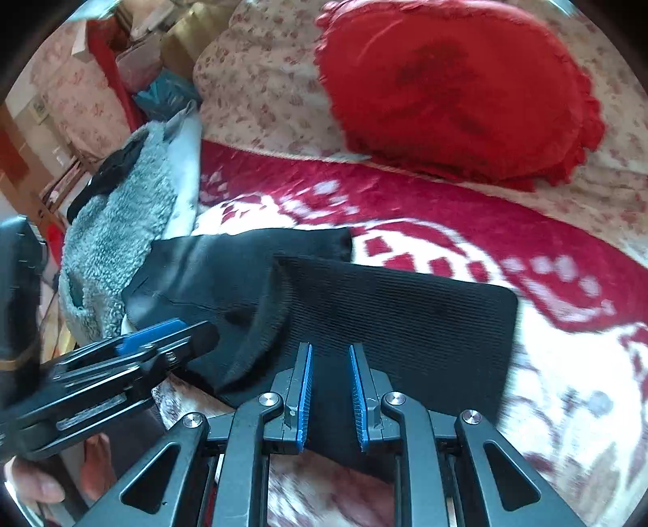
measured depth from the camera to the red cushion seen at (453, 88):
19.5 cm
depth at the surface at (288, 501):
13.5 cm
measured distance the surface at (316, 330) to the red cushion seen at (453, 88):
30.5 cm
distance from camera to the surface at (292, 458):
14.7 cm
